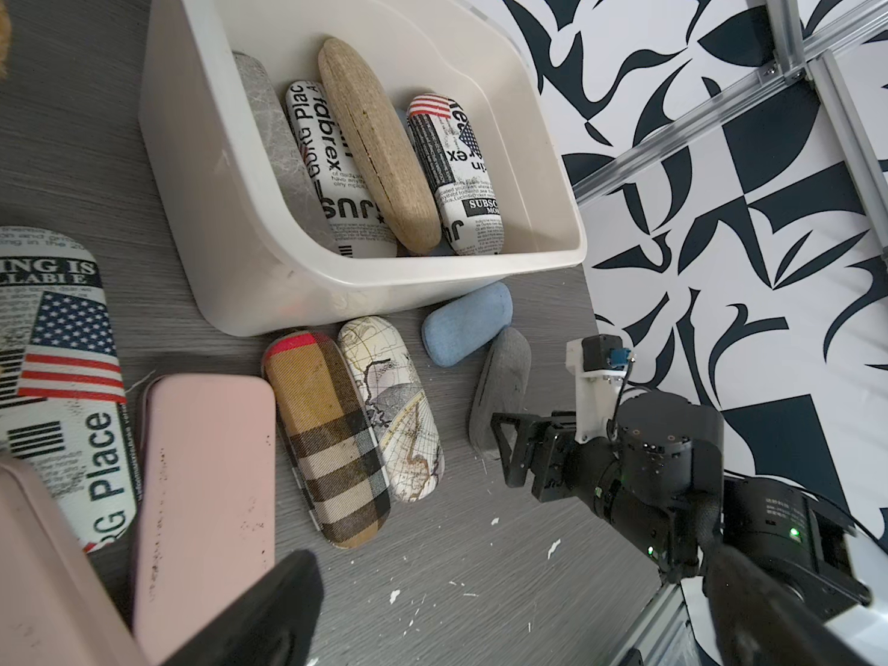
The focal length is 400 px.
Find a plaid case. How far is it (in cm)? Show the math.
Pixel: (331, 443)
Edge pixels: (295, 333), (363, 542)
Span in the image = sqrt((363 - 295)^2 + (542 - 333)^2) = 220 px
Actual span ≈ 15.6 cm
Depth = focal length * actual span / span in the image = 400 * 15.6 / 220 = 28.4 cm
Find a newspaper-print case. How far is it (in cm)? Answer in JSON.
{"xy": [46, 361], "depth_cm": 20.2}
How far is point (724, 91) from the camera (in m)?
0.710
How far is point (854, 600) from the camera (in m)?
0.244
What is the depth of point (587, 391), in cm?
36.3
